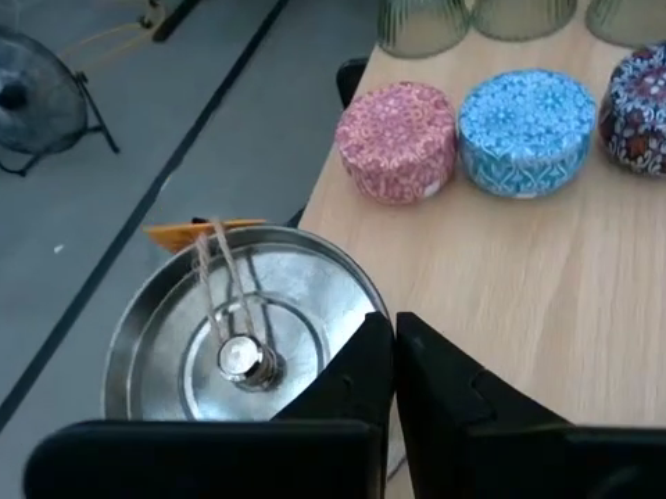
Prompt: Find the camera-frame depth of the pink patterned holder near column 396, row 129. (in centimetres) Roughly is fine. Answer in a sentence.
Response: The z-distance from the camera to the pink patterned holder near column 396, row 129 is 23cm.

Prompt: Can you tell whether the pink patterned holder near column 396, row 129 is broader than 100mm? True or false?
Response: false

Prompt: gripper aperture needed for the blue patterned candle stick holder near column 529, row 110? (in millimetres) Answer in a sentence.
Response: From the image, the width of the blue patterned candle stick holder near column 529, row 110 is estimated at 58mm.

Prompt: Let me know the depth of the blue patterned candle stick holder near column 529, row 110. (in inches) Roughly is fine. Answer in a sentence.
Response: From the lens, the blue patterned candle stick holder near column 529, row 110 is about 8in away.

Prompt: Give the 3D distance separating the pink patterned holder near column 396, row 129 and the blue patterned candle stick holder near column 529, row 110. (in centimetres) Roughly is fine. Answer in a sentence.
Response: From the pink patterned holder near column 396, row 129 to the blue patterned candle stick holder near column 529, row 110 it is 6cm.

